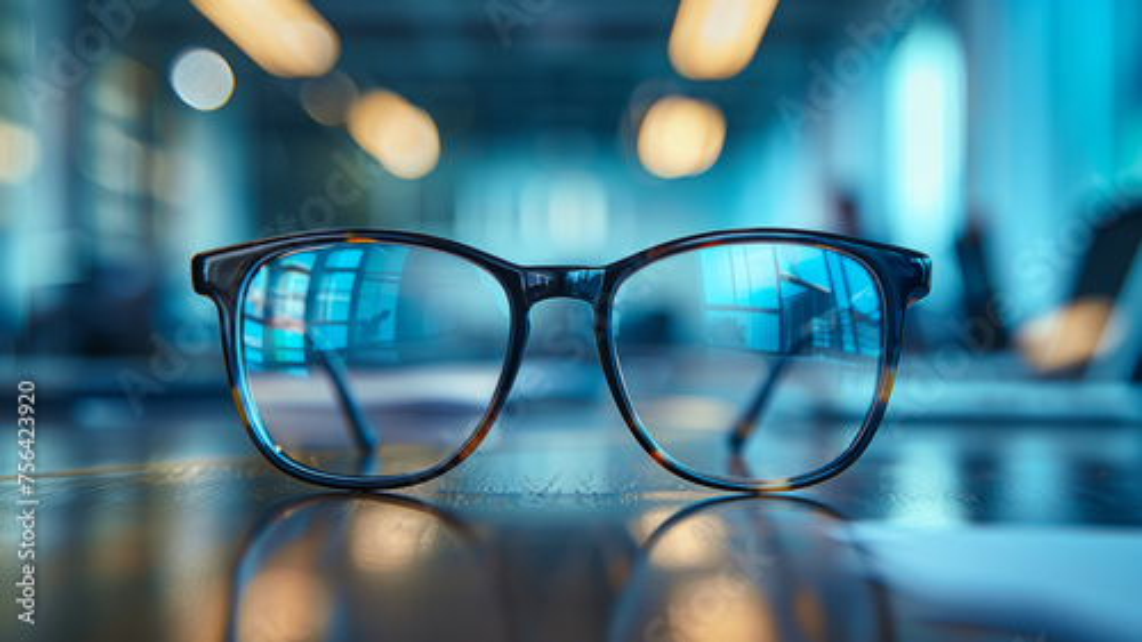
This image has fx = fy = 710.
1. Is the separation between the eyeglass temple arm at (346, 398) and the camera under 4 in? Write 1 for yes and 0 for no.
0
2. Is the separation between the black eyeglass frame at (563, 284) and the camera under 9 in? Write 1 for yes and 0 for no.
1
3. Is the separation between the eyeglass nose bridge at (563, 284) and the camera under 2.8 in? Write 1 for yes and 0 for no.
0
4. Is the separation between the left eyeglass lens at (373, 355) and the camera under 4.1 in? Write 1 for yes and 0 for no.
0
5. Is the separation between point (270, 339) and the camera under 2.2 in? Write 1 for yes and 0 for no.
0
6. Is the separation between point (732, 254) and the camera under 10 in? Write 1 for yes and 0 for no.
1
